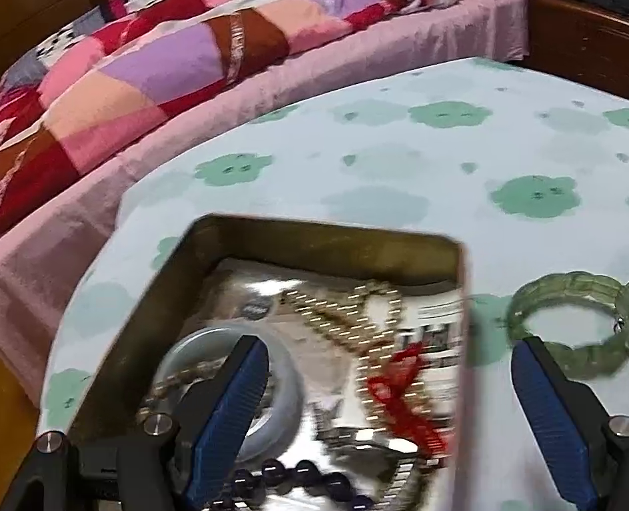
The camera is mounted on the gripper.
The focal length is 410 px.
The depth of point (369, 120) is 340 mm.
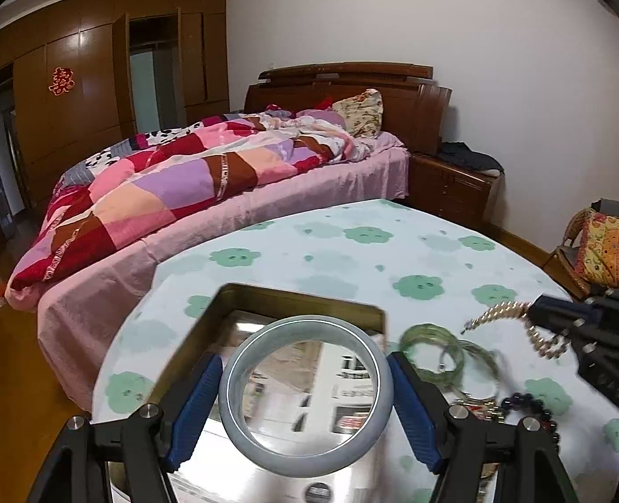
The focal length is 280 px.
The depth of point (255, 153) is 1059 mm.
